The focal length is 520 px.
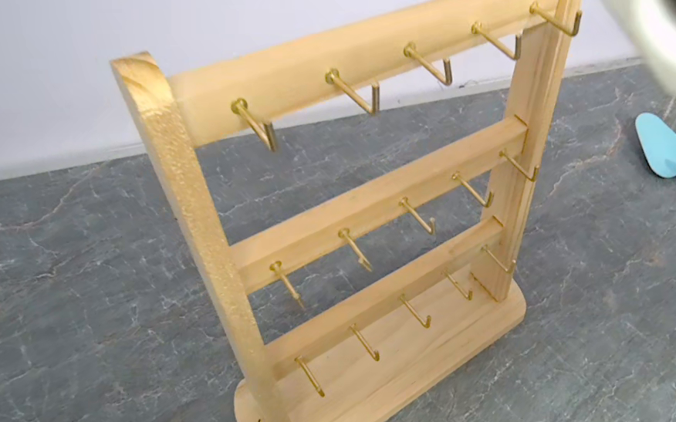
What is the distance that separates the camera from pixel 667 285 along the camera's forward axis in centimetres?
45.1

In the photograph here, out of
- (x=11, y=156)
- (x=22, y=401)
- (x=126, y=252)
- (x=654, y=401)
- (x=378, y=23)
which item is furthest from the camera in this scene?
(x=11, y=156)

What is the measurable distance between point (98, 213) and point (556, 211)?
45.4 cm

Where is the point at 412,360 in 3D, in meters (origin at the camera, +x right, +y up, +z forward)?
(0.062, -0.115, 0.417)

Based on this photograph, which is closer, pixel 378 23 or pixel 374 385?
pixel 378 23

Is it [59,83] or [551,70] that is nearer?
[551,70]

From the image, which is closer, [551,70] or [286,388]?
[551,70]

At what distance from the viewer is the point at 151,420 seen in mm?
424

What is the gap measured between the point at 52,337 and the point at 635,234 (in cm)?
54.0

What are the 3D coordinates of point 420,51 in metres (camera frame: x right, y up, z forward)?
(0.041, 0.069, 0.249)

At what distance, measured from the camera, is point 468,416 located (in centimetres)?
39.1

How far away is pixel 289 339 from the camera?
1.135 feet

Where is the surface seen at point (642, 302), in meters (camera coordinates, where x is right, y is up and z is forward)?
(0.291, -0.080, 0.441)

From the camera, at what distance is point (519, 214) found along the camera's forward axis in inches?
14.77

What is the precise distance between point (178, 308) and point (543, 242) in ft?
1.125

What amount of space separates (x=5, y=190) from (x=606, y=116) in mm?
662

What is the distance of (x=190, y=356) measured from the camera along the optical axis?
17.99 inches

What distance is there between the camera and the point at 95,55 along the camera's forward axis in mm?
600

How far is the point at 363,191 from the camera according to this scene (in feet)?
0.992

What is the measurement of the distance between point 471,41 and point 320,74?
3.23 inches

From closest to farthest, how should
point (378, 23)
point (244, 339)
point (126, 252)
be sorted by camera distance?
point (378, 23) < point (244, 339) < point (126, 252)

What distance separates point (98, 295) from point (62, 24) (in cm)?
24.0

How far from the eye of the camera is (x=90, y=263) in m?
0.530
